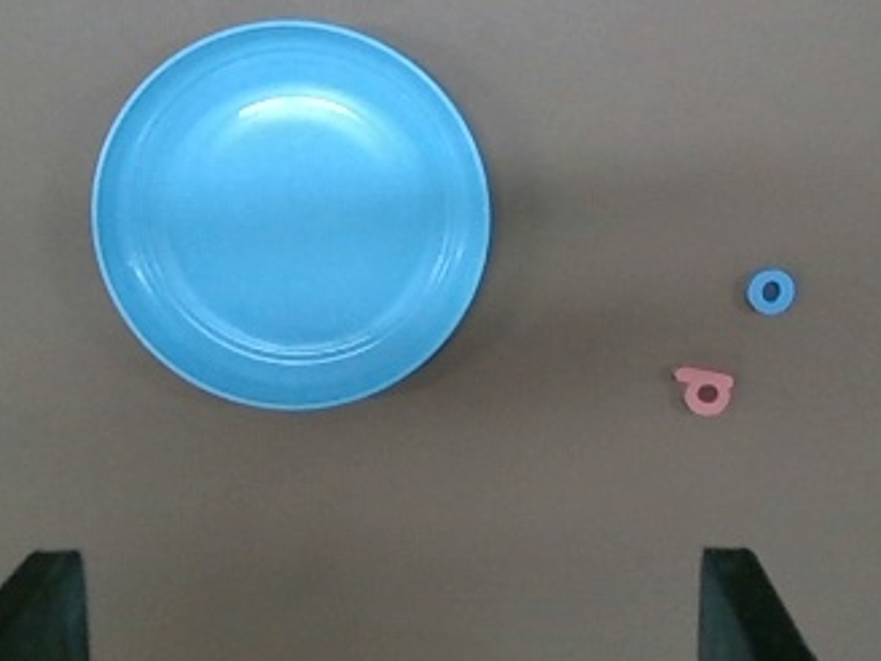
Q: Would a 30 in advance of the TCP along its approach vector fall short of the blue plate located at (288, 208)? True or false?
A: False
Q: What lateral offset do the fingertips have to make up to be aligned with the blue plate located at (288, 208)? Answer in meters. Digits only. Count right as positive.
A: -0.080
